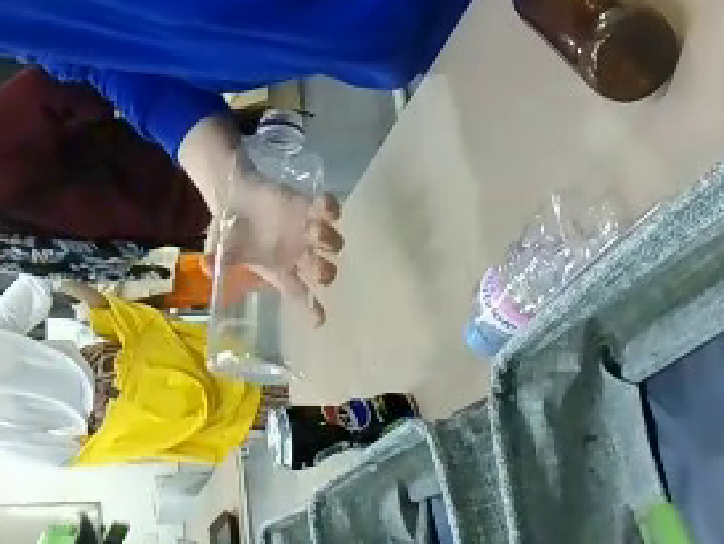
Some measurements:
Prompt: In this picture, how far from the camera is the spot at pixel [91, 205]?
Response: 209.8 centimetres

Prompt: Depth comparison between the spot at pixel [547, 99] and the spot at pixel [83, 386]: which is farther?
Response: The spot at pixel [83, 386]

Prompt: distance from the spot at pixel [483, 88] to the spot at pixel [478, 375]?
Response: 21.9 centimetres

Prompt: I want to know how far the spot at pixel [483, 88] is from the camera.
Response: 71.3 centimetres

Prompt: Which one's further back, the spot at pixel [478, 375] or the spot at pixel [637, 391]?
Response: The spot at pixel [478, 375]

